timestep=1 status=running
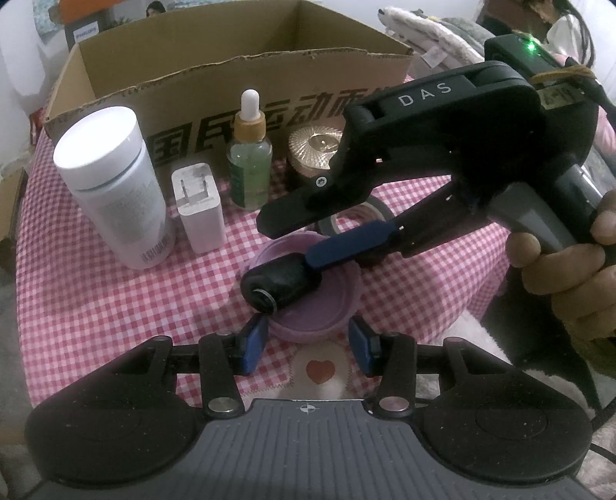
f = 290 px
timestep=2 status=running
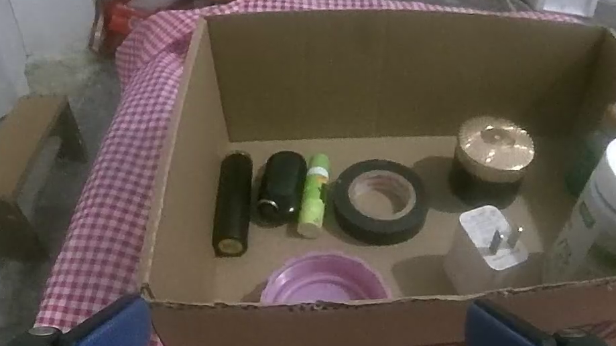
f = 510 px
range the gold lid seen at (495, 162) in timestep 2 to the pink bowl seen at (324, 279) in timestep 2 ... 14 cm
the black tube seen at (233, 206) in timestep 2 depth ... 33 cm
